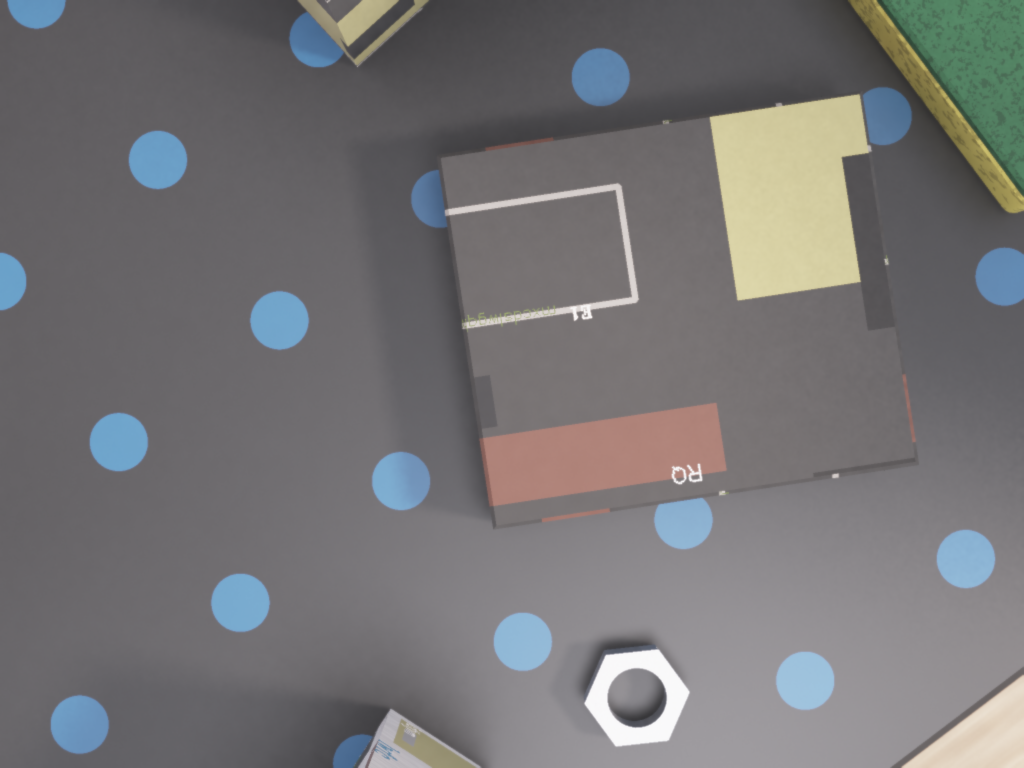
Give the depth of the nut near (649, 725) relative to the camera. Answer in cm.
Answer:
45.2 cm
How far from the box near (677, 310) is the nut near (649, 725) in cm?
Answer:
8.9 cm
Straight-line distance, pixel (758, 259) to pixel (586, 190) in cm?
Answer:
3.8 cm
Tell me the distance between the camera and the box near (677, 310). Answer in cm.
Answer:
43.6 cm
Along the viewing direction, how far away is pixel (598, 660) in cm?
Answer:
46.2 cm
